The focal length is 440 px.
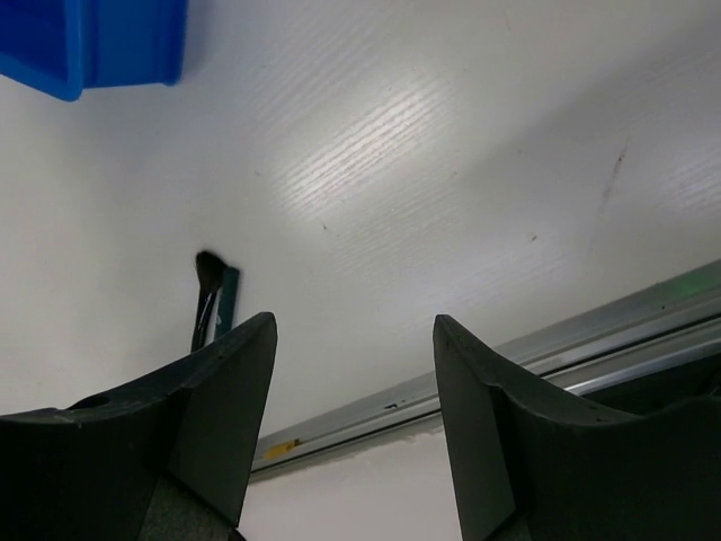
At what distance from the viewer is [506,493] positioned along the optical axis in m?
0.071

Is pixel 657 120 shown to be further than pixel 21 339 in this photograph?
No

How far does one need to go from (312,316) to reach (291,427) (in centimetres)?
13.2

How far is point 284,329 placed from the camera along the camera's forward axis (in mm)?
368

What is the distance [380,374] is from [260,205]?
0.530ft

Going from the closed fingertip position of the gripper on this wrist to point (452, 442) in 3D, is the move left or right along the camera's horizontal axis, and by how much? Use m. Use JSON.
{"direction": "right", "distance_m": 0.028}

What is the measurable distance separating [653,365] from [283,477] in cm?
34.4

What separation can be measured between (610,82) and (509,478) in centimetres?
23.1

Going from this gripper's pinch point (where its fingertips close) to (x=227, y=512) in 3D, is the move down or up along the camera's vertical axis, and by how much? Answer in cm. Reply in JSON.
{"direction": "down", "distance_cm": 3.8}

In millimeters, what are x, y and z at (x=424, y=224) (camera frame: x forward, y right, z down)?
(293, 35, -28)

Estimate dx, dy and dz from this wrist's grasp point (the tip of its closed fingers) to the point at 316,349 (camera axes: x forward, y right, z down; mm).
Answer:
(217, -39, 49)

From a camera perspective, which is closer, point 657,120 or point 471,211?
point 657,120

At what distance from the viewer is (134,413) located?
2.61 inches

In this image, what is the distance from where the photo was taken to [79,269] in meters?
0.420

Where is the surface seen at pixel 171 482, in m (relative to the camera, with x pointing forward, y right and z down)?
(0.074, -0.034, 0.036)

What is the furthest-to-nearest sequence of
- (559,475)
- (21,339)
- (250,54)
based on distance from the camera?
(21,339) > (250,54) > (559,475)

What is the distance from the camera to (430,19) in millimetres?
243

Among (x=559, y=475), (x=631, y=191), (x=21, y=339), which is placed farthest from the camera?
(x=21, y=339)

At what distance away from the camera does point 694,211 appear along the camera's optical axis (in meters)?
0.240

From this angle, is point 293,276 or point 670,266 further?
point 293,276

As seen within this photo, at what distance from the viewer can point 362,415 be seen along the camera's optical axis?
380 mm

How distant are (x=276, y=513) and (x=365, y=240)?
33.7 centimetres

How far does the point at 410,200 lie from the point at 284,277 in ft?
0.398

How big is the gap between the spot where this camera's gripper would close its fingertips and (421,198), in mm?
156

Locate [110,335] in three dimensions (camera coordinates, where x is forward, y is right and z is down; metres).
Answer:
(0.445, -0.264, 0.069)

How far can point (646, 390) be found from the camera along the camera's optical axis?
28.3 cm

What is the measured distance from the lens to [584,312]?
0.283 m
